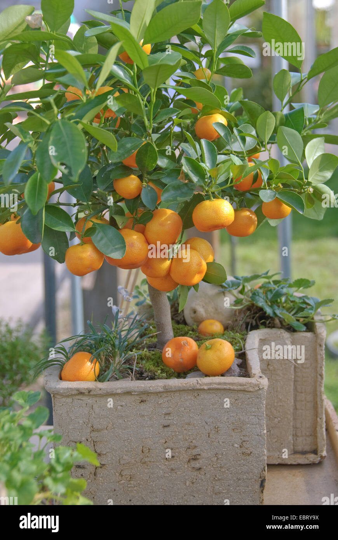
1. What's the 3D distance the small green plant at (104,347) to the square stone planter at (168,438)?
1: 27.2 cm
2: 13.6 cm
2
2. What is the distance between the ripe orange fruit at (131,251) and the tree trunk at (161,316), measured point to point?
1: 55.0 cm
2: 21.1 cm
3: 34.1 cm
2
3. Judging from the image, how far is the spot at pixel (220,319) from the spot at pixel (220,363)?
1: 19.5 cm
2: 29.5 cm
1
